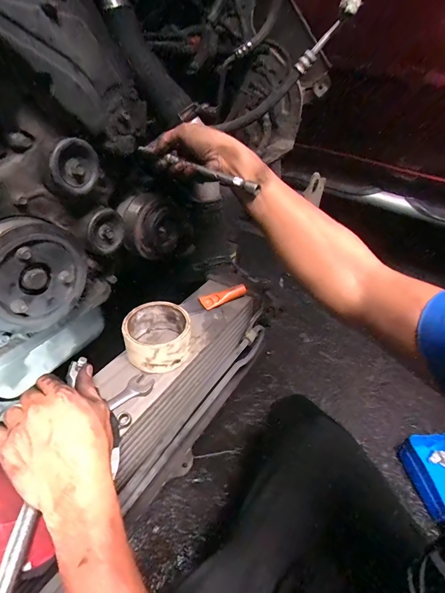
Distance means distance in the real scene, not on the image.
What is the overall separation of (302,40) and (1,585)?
95.2cm

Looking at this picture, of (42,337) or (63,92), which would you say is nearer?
(63,92)

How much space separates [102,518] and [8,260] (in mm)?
312

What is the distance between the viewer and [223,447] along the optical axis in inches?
35.73

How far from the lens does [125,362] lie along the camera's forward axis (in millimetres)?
452

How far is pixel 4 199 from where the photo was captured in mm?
408

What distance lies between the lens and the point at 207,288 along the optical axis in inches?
23.90

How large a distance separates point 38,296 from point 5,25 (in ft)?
0.990

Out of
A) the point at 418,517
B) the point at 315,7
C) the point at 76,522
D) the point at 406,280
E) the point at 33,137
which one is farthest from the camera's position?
the point at 418,517

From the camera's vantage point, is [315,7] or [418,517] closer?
[315,7]

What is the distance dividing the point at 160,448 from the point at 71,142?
0.409m

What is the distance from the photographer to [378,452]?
0.965m

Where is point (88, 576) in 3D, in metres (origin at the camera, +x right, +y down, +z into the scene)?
(-0.104, 0.218, 0.254)

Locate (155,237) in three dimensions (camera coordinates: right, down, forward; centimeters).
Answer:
(-12.5, -10.9, 60.8)

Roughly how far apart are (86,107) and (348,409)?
115.7cm

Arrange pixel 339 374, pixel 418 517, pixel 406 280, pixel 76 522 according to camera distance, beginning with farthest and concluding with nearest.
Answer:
pixel 339 374 > pixel 418 517 > pixel 406 280 > pixel 76 522

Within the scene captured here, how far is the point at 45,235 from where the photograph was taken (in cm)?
43.0

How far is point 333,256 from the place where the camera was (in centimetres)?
40.3

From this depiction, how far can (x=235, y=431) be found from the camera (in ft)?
3.103

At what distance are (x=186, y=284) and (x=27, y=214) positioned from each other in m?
0.300

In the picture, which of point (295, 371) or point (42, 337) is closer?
point (42, 337)

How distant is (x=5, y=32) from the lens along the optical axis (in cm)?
32.9

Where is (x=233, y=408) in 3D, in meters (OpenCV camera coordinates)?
(0.034, 0.339, 0.990)
